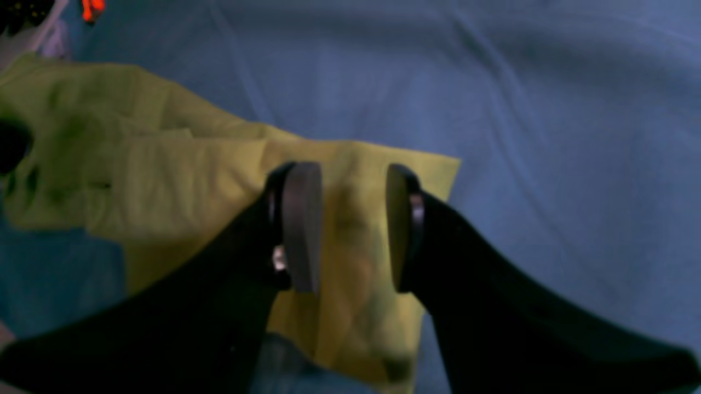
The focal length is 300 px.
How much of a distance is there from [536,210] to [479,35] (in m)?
0.113

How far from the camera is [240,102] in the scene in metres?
0.240

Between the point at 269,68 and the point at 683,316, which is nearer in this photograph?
the point at 683,316

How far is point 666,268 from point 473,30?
0.162 meters

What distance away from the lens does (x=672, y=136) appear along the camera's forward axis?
142 mm

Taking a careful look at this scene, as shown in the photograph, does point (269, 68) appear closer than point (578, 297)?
No

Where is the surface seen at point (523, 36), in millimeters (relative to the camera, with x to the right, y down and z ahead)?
(102, -95, 176)

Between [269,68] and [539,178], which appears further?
[269,68]

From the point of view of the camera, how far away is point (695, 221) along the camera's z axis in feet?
0.438

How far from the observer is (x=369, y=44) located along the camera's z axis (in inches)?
8.31

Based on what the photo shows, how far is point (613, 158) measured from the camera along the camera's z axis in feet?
0.488

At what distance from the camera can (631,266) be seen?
0.138 metres

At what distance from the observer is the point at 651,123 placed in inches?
5.75

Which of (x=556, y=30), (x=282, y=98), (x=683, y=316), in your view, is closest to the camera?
(x=683, y=316)

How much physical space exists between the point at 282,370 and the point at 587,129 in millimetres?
213

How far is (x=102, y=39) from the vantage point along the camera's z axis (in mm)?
334

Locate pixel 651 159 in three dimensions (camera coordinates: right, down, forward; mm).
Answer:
(146, -18, 143)

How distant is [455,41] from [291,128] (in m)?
0.123

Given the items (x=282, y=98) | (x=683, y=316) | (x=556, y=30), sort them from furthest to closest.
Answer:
(x=282, y=98), (x=556, y=30), (x=683, y=316)

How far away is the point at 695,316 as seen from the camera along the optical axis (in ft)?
0.419

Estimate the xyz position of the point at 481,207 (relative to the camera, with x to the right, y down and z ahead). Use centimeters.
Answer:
(7.1, 0.6, 16.5)

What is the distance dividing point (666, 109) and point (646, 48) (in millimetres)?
36

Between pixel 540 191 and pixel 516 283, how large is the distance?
0.118 metres
